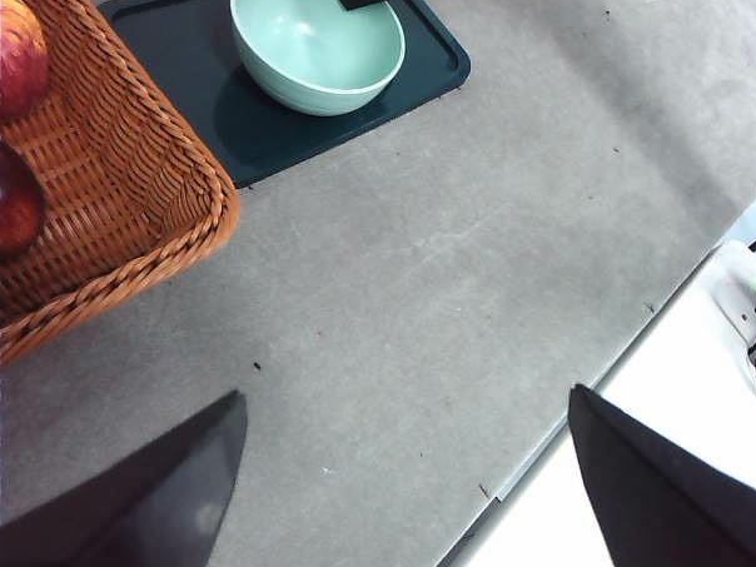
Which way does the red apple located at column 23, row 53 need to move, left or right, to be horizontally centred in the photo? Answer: right
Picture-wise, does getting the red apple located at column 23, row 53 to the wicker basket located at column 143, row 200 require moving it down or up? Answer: down
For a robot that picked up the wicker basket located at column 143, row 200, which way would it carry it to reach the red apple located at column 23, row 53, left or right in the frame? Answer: left
